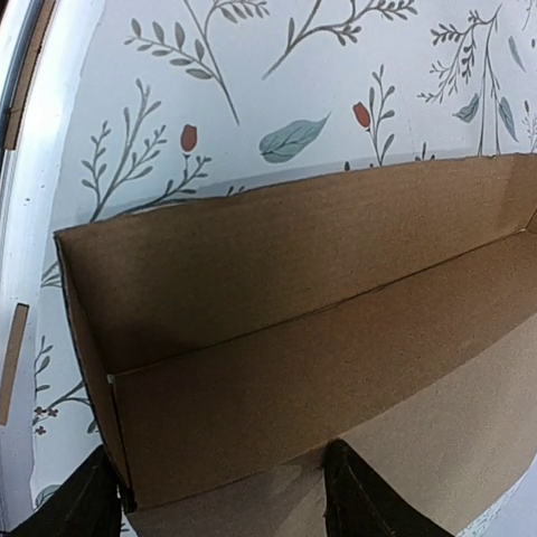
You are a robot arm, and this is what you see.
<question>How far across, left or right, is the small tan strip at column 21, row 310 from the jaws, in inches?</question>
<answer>left 2.9</answer>
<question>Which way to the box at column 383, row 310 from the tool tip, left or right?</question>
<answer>right</answer>
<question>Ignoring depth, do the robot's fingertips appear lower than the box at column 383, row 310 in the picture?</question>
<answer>yes</answer>
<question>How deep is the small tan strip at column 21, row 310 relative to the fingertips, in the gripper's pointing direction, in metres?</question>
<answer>0.050</answer>
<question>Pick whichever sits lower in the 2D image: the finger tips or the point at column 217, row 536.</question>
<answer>the point at column 217, row 536</answer>
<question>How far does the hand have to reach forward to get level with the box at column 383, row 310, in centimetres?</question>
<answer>5.8</answer>
